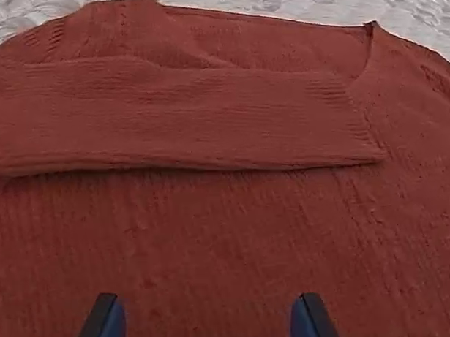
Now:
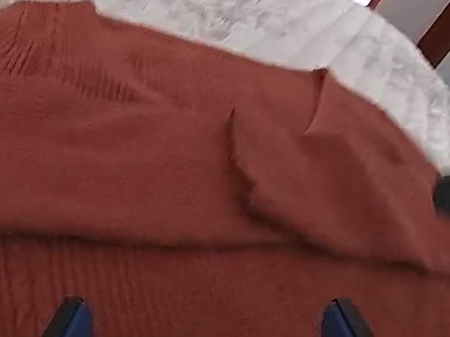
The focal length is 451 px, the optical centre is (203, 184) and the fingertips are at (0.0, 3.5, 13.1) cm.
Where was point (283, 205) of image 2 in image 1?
[343, 135]
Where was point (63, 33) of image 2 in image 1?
[131, 23]
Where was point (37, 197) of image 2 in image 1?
[128, 144]
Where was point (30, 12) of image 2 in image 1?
[100, 10]
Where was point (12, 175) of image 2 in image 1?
[105, 131]
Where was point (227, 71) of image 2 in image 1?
[282, 35]
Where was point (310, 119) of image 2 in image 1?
[363, 66]
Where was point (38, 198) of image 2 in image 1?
[128, 145]
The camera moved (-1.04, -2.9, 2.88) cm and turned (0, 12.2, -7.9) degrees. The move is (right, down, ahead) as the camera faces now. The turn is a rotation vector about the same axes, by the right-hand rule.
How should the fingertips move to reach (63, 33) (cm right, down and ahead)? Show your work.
Same point in image 1: (131, 23)
Lens distortion: large, but it has little effect on this depth
With the camera's turn undone = (131, 23) rotated by (0, -12.2, 7.9) degrees = (53, -1)
Disparity in y = -1 - 33 = -34 px
Pixels from centre = -1 - 184 = -185 px
Depth = (focal length · move down - pixels from centre · move ahead) / disparity = (451 · (-2.9) - (-185) · 2.88) / (-34) = (-1307.9 - (-532.8)) / (-34) = -775.1 / (-34) = 22.8 cm
Right of the camera ≈ -7.7 cm
Down from the camera ≈ -8.3 cm
Offset = (right, down, depth) - fingertips = (-7.7, -8.3, 22.8) - (0.0, 3.5, 13.1) = (-7.7, -11.8, 9.7) cm
Between the fingers? no
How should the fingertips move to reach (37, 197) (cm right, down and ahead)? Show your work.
Same point in image 1: (128, 144)
Lens distortion: small
With the camera's turn undone = (128, 144) rotated by (0, -12.2, 7.9) degrees = (31, 124)
Disparity in y = 124 - 197 = -73 px
Pixels from centre = 124 - 184 = -60 px
Depth = (focal length · move down - pixels from centre · move ahead) / disparity = (451 · (-2.9) - (-60) · 2.88) / (-73) = (-1307.9 - (-172.8)) / (-73) = -1135.1 / (-73) = 15.5 cm
Right of the camera ≈ -6.0 cm
Down from the camera ≈ 0.4 cm
Offset = (right, down, depth) - fingertips = (-6.0, 0.4, 15.5) - (0.0, 3.5, 13.1) = (-6.0, -3.1, 2.4) cm
Between the fingers? no
